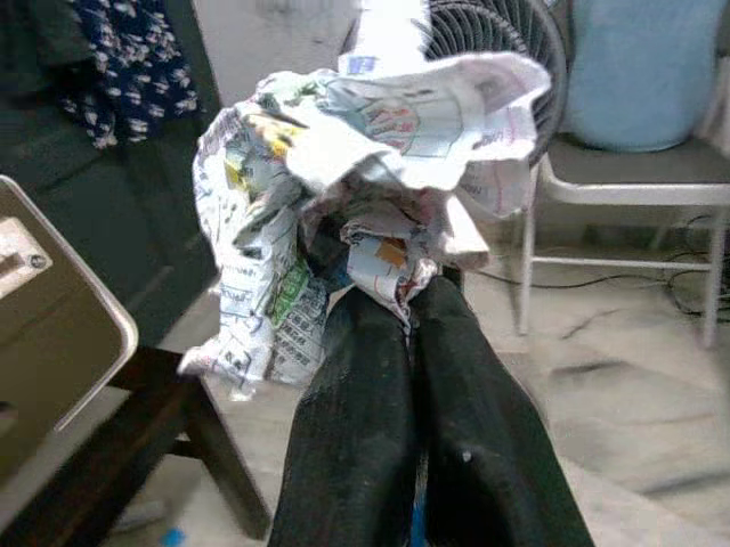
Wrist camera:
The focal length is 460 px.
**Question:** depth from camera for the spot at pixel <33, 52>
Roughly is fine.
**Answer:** 83 centimeters

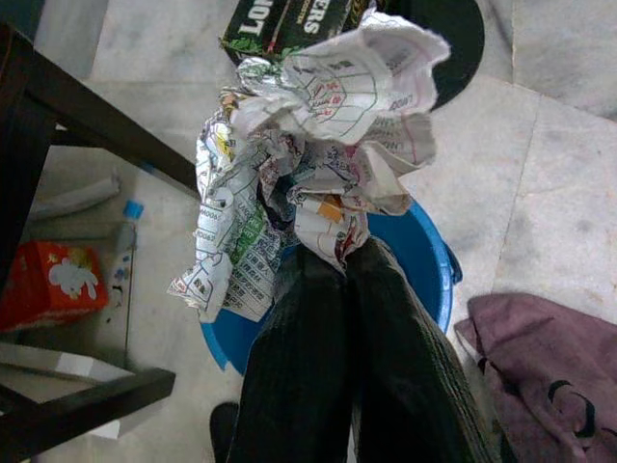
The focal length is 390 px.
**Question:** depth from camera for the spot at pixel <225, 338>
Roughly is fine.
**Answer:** 42 centimeters

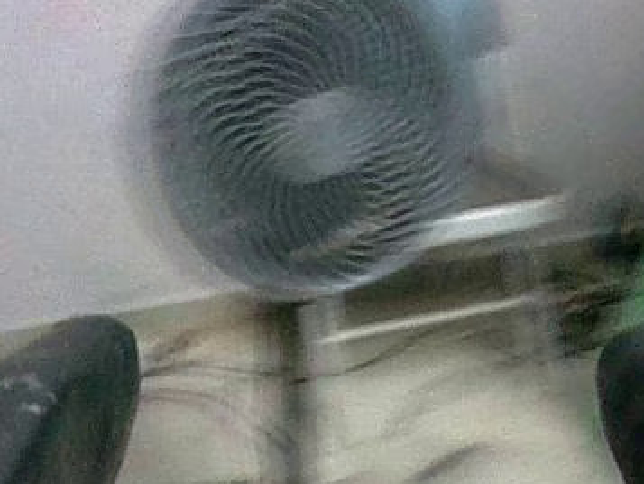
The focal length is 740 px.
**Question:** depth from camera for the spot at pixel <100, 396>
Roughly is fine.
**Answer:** 8 centimeters

